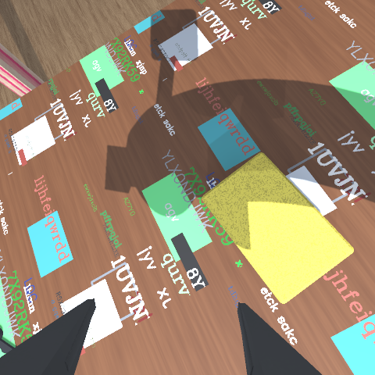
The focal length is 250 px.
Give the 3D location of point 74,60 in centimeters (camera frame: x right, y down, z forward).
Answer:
(-72.5, -81.5, 157.8)

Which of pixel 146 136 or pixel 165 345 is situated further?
pixel 146 136

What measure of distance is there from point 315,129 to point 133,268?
0.205m

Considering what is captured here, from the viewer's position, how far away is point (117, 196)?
243 mm

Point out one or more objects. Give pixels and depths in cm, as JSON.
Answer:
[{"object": "sponge", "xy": [276, 227], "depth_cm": 17.1}]

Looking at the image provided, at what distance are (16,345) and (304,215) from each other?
27.3 cm

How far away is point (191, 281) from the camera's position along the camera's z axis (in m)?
0.207

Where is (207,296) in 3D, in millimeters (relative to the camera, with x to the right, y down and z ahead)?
(17, 90, 201)

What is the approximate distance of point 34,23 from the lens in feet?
5.766

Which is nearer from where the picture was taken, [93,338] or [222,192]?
[222,192]

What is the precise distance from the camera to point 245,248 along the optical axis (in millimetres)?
172

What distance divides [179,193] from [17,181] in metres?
0.188

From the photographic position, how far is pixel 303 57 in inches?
9.44

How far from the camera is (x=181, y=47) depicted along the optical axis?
275mm

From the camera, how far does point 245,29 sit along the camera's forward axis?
0.263 metres

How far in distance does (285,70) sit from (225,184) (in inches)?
5.57

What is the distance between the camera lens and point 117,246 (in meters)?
0.229

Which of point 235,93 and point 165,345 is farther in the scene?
point 235,93
